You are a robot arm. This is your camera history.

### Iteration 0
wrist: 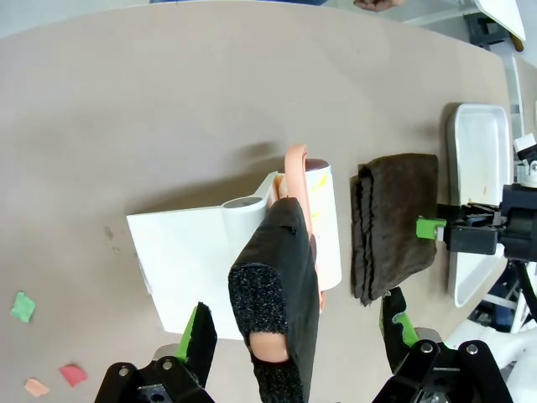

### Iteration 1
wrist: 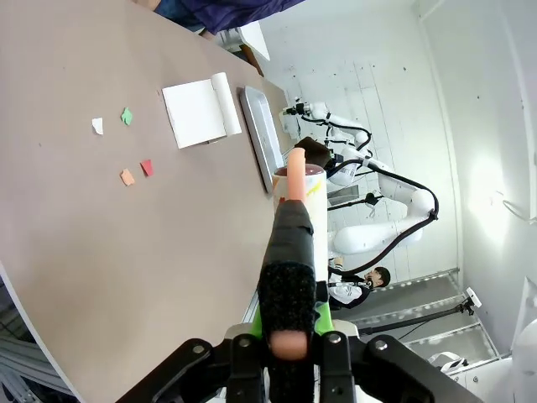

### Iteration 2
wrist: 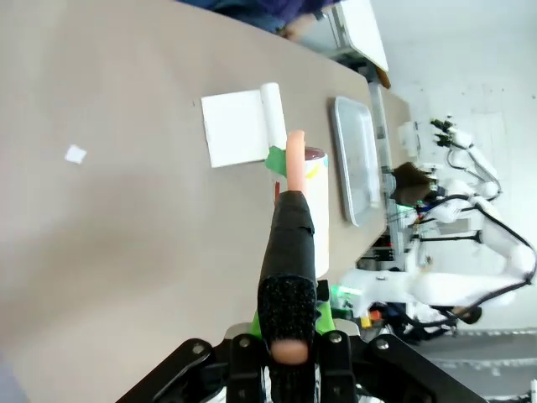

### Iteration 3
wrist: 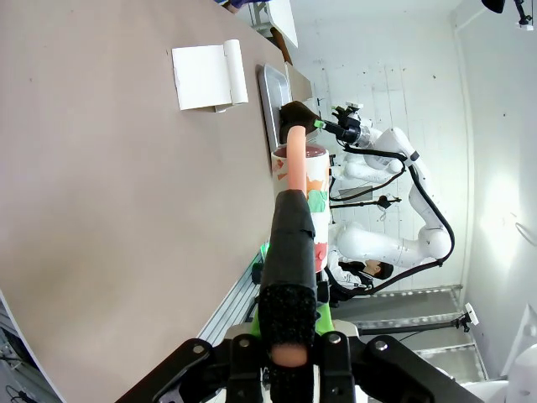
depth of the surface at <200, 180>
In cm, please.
49.6 centimeters
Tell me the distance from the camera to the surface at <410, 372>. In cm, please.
7.5 centimeters
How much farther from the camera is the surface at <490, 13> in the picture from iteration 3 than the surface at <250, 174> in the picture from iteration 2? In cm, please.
150.8 centimeters
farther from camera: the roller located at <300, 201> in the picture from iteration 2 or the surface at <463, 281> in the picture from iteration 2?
The surface at <463, 281> in the picture from iteration 2
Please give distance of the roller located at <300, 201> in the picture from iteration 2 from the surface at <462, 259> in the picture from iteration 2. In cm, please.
390.3 centimeters
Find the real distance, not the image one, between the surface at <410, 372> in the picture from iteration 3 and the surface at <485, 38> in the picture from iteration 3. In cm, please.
363.5 centimeters
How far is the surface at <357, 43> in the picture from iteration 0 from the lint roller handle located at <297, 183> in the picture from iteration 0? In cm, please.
21.3 centimeters
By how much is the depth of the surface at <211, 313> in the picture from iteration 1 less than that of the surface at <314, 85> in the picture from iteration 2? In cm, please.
25.4 centimeters
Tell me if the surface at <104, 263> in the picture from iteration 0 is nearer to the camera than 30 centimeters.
Yes
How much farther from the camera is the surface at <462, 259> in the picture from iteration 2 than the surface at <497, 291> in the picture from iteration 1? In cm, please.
58.5 centimeters
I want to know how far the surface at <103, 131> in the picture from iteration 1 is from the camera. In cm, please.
30.3 centimeters
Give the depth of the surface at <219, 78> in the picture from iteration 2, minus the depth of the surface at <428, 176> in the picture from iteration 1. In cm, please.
-321.0 centimeters
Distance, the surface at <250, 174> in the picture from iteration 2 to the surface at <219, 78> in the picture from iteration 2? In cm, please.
16.4 centimeters
